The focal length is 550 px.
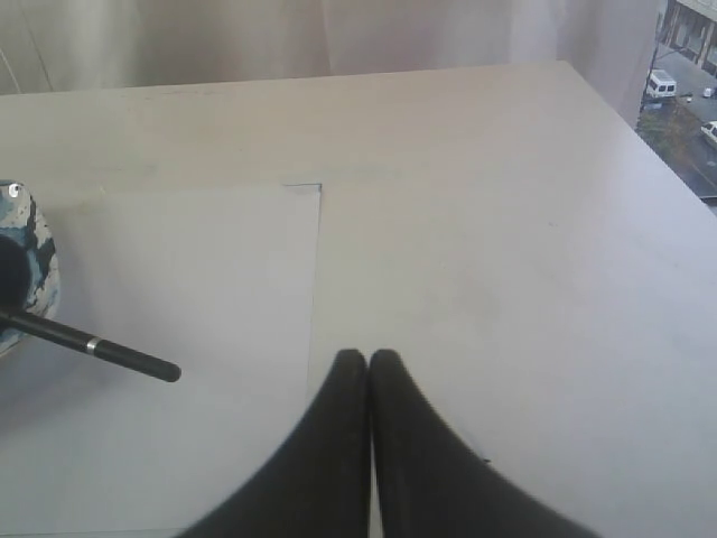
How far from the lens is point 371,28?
749mm

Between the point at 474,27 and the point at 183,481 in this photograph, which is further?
the point at 474,27

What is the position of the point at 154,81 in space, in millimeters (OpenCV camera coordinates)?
(-289, -233, 789)

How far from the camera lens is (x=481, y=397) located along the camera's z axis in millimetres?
303

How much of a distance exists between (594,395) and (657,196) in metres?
0.22

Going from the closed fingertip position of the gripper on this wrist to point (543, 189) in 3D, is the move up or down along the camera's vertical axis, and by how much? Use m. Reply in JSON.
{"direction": "up", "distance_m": 0.080}

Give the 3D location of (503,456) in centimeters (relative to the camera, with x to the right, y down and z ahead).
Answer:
(7.2, 10.4, 27.4)

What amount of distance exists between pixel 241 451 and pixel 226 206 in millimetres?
237

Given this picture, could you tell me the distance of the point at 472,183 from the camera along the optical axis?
1.575 ft

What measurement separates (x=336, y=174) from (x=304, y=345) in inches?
8.28

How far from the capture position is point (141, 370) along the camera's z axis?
10.35 inches

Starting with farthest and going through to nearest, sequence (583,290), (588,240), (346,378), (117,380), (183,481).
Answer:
(588,240) > (583,290) > (117,380) > (183,481) > (346,378)

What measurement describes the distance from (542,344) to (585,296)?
55mm

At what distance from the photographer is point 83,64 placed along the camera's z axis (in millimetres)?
782

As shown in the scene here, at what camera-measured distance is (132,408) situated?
30.8 centimetres

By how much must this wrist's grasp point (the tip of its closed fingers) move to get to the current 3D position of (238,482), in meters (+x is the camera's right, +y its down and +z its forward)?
(-0.060, 0.081, 0.150)

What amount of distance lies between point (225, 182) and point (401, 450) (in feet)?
1.48

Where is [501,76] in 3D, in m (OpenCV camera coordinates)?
(0.176, -0.206, 0.679)

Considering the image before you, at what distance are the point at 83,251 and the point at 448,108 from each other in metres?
0.39

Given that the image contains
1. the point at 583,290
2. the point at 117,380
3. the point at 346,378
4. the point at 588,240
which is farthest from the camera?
the point at 588,240

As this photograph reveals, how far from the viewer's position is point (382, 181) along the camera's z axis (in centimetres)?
49.1

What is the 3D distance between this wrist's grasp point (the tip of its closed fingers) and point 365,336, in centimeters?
22.4

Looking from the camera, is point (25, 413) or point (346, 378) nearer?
point (346, 378)

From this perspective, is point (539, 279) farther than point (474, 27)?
No

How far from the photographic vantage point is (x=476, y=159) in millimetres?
514

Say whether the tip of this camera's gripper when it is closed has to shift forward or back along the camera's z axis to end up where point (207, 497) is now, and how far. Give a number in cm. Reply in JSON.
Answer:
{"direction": "forward", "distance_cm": 14.5}

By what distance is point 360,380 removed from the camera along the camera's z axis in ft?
0.33
